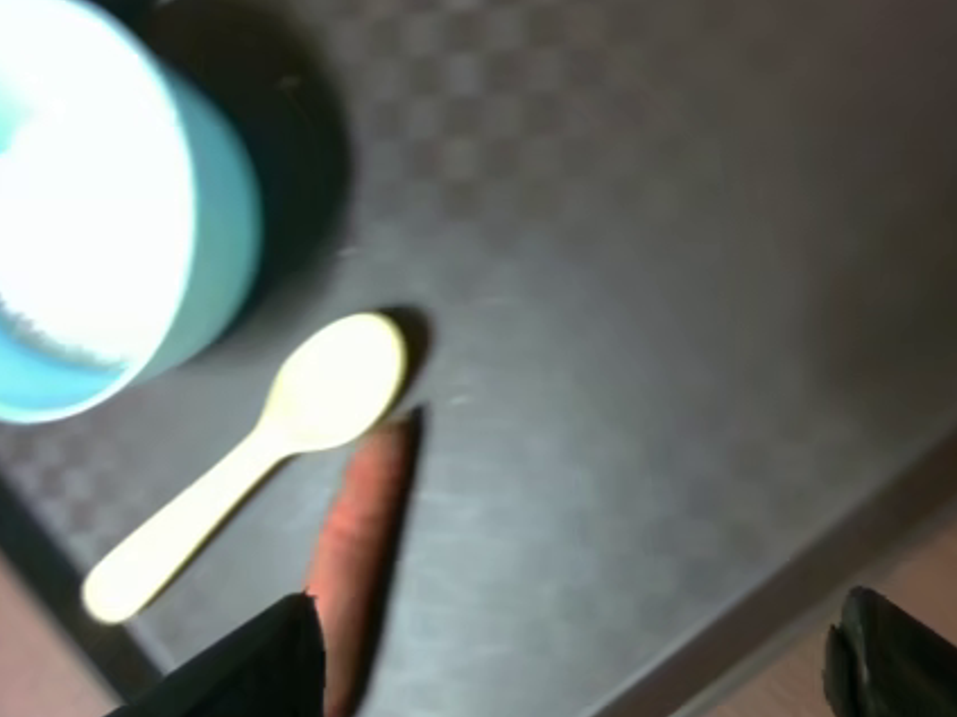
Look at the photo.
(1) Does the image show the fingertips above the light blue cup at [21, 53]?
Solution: No.
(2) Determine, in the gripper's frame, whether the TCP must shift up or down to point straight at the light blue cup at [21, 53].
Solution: In the gripper frame, the vertical direction toward the light blue cup at [21, 53] is up.
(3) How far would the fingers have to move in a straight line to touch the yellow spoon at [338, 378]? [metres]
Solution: The fingertips are 0.163 metres from the yellow spoon at [338, 378].
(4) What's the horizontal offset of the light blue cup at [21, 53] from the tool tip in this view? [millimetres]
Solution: Roughly 159 millimetres to the left.
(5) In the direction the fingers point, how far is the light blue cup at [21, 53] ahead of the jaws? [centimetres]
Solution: Estimated 15.9 centimetres.
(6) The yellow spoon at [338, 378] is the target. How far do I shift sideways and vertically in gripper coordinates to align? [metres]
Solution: To line the gripper up with the yellow spoon at [338, 378] in its own frame, it should move 0.074 metres to the left and 0.025 metres down.
